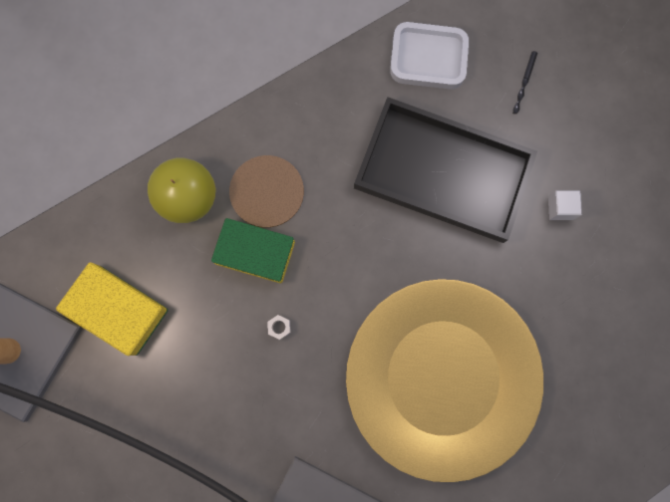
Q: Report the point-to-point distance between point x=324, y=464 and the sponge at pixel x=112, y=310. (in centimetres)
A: 30.8
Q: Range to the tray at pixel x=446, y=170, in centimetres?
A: 78.6
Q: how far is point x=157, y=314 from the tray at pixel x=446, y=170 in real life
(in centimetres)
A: 39.7
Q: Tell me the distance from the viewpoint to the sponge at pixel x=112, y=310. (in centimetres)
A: 73.1
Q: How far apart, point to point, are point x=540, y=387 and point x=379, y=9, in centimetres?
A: 136.5
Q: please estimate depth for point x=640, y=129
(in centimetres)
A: 79.6
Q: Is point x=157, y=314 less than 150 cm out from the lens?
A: yes
